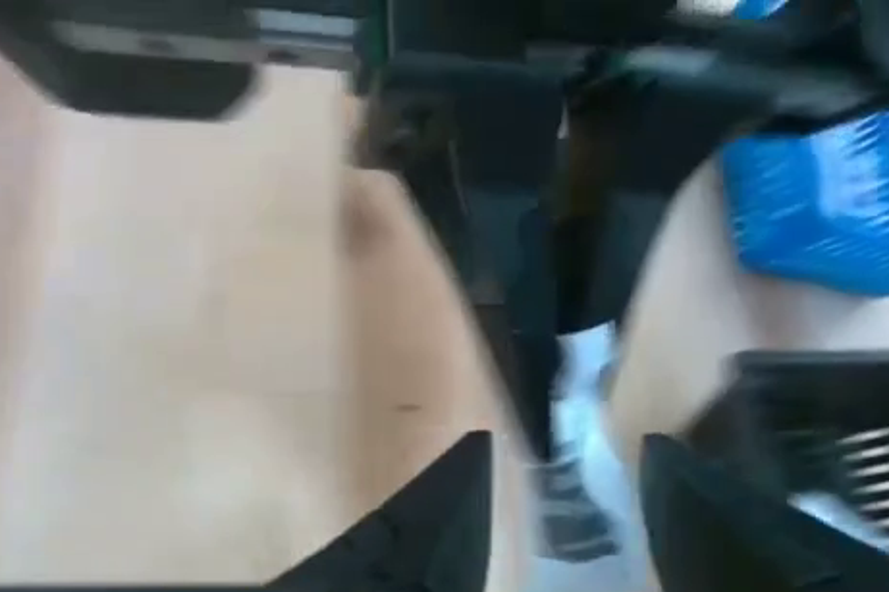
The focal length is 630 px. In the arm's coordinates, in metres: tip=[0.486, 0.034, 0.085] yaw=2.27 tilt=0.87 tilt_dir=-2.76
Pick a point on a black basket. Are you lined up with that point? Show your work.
Black basket: at (839, 423)
Going straight down, the gripper lands at: (514, 485)
Gap right in the picture ~ 0.166 m
Gap up in the picture ~ 0.053 m
Picture right, in the arm's axes = (cos(yaw), sin(yaw)) = (cos(2.27), sin(2.27)) = (-0.644, 0.765)
Picture up, in the arm's axes = (-sin(yaw), cos(yaw)) = (-0.765, -0.644)
Move = gap right * picture right + gap up * picture up = 0.166 * (-0.644, 0.765) + 0.053 * (-0.765, -0.644) = (-0.147, 0.093) m
Goal = tip + move = (0.486, 0.034) + (-0.147, 0.093) = (0.339, 0.127) m
Distance to move = sqrt((-0.147)**2 + 0.093**2) = 0.174 m
Lined up (within 0.02 m)? 0.174 >= 0.02, so no
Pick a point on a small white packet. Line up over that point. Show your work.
Small white packet: at (587, 527)
Going straight down, the gripper lands at: (514, 485)
Gap right in the picture ~ 0.016 m
Gap up in the picture ~ -0.008 m
Picture right, in the arm's axes = (cos(yaw), sin(yaw)) = (cos(2.27), sin(2.27)) = (-0.644, 0.765)
Picture up, in the arm's axes = (-sin(yaw), cos(yaw)) = (-0.765, -0.644)
Move = gap right * picture right + gap up * picture up = 0.016 * (-0.644, 0.765) + (-0.008) * (-0.765, -0.644) = (-0.004, 0.017) m
Goal = tip + move = (0.486, 0.034) + (-0.004, 0.017) = (0.482, 0.051) m
Distance to move = sqrt((-0.004)**2 + 0.017**2) = 0.017 m
Lined up before moving (within 0.02 m)? 0.017 < 0.02, so yes
